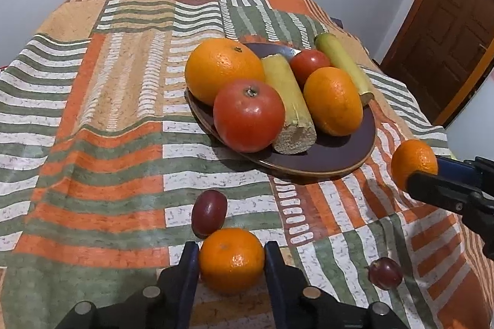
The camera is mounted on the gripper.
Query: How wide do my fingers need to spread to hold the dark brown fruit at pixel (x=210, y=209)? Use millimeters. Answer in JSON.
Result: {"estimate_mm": 19}
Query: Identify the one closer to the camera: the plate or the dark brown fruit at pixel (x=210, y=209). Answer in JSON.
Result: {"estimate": "dark brown fruit"}
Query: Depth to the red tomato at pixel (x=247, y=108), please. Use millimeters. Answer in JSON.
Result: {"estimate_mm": 131}
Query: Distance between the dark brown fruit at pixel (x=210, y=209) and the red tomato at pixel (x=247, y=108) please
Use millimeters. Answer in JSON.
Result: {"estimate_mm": 63}
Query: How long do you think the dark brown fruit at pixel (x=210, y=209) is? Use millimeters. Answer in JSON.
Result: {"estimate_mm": 29}
